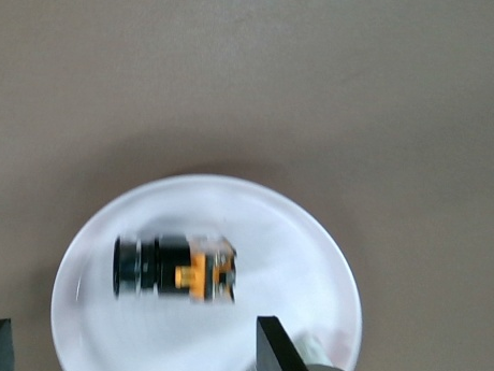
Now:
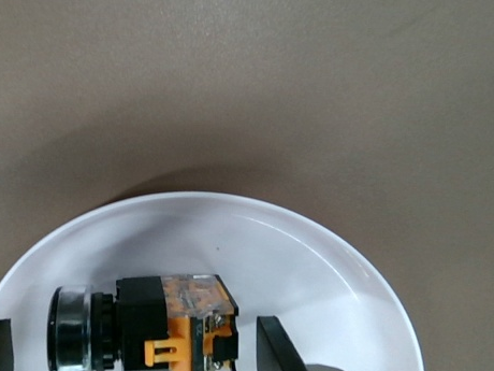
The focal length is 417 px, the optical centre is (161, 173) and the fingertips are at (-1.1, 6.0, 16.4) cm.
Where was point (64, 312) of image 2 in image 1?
[124, 251]
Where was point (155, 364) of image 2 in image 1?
[181, 286]
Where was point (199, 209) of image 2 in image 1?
[213, 188]
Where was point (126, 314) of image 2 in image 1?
[164, 253]
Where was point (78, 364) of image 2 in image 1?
[133, 283]
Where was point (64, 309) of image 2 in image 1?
[124, 249]
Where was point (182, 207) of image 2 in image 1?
[201, 187]
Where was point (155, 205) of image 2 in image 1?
[183, 185]
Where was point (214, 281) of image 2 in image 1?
[221, 238]
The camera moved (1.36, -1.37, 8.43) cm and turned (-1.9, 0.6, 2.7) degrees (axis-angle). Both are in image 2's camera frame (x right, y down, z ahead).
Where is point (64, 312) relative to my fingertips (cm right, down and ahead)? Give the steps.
In image 1: (124, 251)
Lens distortion: small
With the camera's turn undone = (124, 251) rotated by (1.9, -0.6, -2.7) degrees = (123, 239)
Shift in y = 239 − 312 = -73 px
Pixels from centre = 239 − 173 = 66 px
Depth = (focal length × move down − pixels from centre × move ahead) / shift = (417 × (-1.37) − 66 × 8.43) / (-73) = (-571.29 − 556.38) / (-73) = -1127.67 / (-73) = 15.4 cm
Right of the camera = (x − centre x) × depth / focal length = (64 − 161) × 15.4 / 417 = -3.6 cm
Down from the camera = (y − centre y) × depth / focal length = (312 − 173) × 15.4 / 417 = 5.1 cm
From the fingertips = (right, down, depth) − fingertips = (-3.6, 5.1, 15.4) − (-1.1, 6.0, 16.4) = (-2.5, -0.9, -1.0) cm
Would closing now pinch that exact spot? maybe
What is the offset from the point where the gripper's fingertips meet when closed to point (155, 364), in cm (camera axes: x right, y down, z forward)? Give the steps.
In image 1: (181, 286)
Lens distortion: small
With the camera's turn undone = (181, 286) rotated by (1.9, -0.6, -2.7) degrees = (181, 270)
Shift in y = 270 − 364 = -94 px
Pixels from centre = 270 − 173 = 97 px
Depth = (focal length × move down − pixels from centre × move ahead) / shift = (417 × (-1.37) − 97 × 8.43) / (-94) = (-571.29 − 817.71) / (-94) = -1389 / (-94) = 14.8 cm
Right of the camera = (x − centre x) × depth / focal length = (155 − 161) × 14.8 / 417 = -0.2 cm
Down from the camera = (y − centre y) × depth / focal length = (364 − 173) × 14.8 / 417 = 6.8 cm
From the fingertips = (right, down, depth) − fingertips = (-0.2, 6.8, 14.8) − (-1.1, 6.0, 16.4) = (0.9, 0.8, -1.6) cm
Would closing now pinch that exact spot? yes
